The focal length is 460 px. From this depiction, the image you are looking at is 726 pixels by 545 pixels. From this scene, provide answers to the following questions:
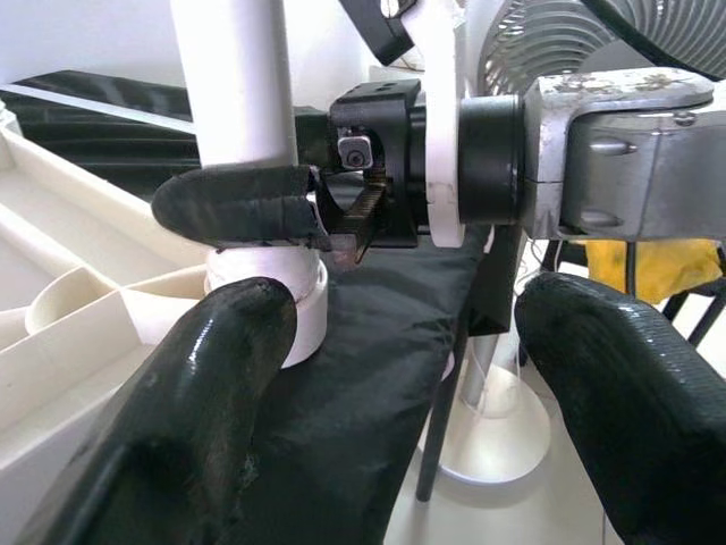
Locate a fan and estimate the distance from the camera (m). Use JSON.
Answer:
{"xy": [567, 47], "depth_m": 0.389}

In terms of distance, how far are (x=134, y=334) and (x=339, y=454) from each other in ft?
0.369

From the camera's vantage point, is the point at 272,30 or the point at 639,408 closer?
the point at 639,408

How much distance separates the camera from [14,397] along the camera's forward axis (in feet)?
0.599

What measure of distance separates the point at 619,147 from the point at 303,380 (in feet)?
0.566

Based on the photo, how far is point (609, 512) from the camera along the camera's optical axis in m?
0.069

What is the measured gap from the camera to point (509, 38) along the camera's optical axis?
415 mm

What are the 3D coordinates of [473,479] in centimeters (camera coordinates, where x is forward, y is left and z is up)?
(88.4, -21.4, -41.1)

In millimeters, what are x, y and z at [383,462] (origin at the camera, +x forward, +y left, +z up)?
(201, -8, -85)

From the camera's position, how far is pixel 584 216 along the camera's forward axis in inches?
5.30

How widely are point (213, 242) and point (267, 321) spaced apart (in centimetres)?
8.8

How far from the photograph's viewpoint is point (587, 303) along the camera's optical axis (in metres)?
0.076

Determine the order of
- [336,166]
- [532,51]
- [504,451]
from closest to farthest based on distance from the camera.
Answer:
[336,166] < [532,51] < [504,451]

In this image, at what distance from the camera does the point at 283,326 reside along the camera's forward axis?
0.298ft

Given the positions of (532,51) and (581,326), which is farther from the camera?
(532,51)

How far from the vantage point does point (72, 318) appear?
0.622ft

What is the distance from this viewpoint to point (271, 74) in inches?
6.18

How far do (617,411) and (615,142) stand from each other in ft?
0.275
